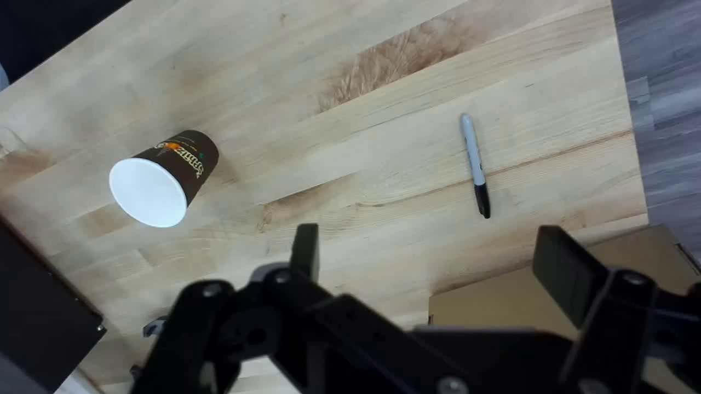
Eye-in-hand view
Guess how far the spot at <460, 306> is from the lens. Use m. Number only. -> 0.53
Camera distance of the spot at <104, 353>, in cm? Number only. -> 85
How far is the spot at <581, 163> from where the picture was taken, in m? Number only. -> 0.45
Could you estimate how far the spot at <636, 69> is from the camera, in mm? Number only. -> 988
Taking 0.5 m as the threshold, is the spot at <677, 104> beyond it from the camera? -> Yes
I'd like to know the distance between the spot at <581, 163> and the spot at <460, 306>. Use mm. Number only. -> 228
